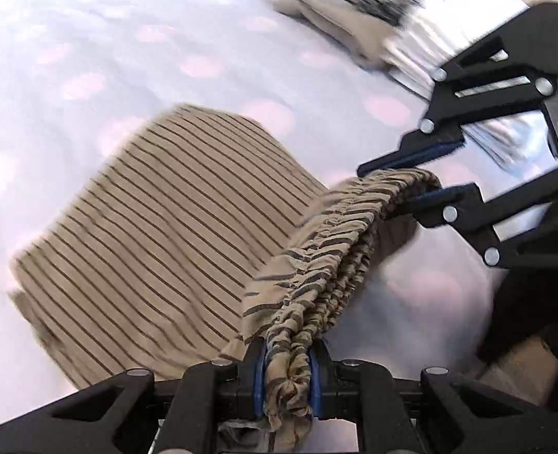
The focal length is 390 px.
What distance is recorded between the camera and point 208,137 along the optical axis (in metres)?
0.394

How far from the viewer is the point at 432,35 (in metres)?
0.468

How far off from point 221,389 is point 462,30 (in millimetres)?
544

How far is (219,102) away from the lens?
0.488 meters

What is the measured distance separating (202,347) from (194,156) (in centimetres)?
18.5

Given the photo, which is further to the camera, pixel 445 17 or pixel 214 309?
pixel 445 17

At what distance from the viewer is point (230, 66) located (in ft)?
1.772

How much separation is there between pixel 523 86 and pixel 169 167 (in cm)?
30.7

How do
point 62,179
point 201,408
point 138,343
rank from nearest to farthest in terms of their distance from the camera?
1. point 201,408
2. point 138,343
3. point 62,179

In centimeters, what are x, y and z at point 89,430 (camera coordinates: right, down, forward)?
(-3.8, 3.9, 6.2)

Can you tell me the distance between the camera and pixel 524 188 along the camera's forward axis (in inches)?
6.02

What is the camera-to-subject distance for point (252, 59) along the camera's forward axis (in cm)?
55.5

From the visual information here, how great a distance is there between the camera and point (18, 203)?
14.36 inches

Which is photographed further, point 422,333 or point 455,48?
point 455,48

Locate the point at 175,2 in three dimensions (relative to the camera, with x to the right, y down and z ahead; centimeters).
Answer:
(-20.9, -45.0, 66.2)

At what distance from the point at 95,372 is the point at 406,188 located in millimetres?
257

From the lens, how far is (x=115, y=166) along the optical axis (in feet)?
1.176

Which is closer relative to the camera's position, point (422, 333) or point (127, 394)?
point (127, 394)

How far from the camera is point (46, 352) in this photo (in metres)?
0.283

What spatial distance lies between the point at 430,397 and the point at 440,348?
0.286 metres

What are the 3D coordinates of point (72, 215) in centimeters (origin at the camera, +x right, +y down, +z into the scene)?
(-19.3, -1.4, 32.7)

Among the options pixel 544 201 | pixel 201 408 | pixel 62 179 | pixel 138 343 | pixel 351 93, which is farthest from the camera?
pixel 351 93
